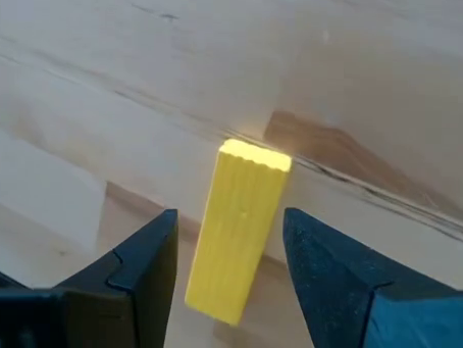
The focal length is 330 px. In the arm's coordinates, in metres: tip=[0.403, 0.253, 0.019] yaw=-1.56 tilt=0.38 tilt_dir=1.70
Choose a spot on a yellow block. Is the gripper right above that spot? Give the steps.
Yellow block: pixel (252, 168)
Where the gripper would land: (239, 213)
Error right in the picture ≈ 0.002 m
Error up in the picture ≈ 0.017 m
Picture right, in the arm's axes = (cos(yaw), sin(yaw)) = (cos(-1.56), sin(-1.56)) = (0.011, -1.000)
Picture up, in the arm's axes = (-sin(yaw), cos(yaw)) = (1.000, 0.011)
Move = error right × picture right + error up × picture up = 0.002 × (0.011, -1.000) + 0.017 × (1.000, 0.011) = (0.017, -0.002) m
New position = tip + move = (0.403, 0.253) + (0.017, -0.002) = (0.420, 0.251) m
Distance to move = √(0.017² + (-0.002)²) = 0.017 m
Lined up (within 0.02 m)? 0.017 < 0.02, so yes
